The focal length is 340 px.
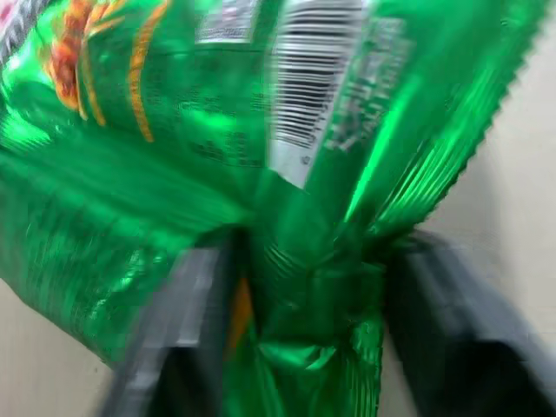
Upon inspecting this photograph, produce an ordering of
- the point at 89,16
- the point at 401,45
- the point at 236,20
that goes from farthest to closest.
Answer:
the point at 89,16
the point at 236,20
the point at 401,45

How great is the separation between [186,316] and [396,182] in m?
0.05

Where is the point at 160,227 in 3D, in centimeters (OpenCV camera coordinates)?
(-3.4, 0.6, 10.2)

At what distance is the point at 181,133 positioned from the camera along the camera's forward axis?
9.8 centimetres

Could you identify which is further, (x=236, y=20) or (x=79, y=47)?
(x=79, y=47)

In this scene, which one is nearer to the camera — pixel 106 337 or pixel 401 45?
pixel 401 45

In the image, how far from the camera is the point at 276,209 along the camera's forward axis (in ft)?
0.25

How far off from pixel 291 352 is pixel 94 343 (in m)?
0.06

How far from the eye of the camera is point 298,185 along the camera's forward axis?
0.232ft

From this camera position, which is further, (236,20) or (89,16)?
(89,16)

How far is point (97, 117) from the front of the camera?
118 mm

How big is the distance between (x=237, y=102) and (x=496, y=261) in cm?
8.0

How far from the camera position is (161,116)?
10.1 cm

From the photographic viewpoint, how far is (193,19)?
3.65 inches

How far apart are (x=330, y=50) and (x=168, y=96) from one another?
2.08 inches

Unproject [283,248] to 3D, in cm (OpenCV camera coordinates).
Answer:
(0.2, 0.9, 7.6)

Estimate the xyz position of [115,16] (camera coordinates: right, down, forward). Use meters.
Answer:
(-0.051, -0.061, 0.109)

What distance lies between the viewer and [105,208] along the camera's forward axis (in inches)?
4.29

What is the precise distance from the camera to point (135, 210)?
0.11 meters

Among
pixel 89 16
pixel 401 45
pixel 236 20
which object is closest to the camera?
pixel 401 45

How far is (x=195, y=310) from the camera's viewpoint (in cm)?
6.1

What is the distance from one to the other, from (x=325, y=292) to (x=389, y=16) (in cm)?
5.6
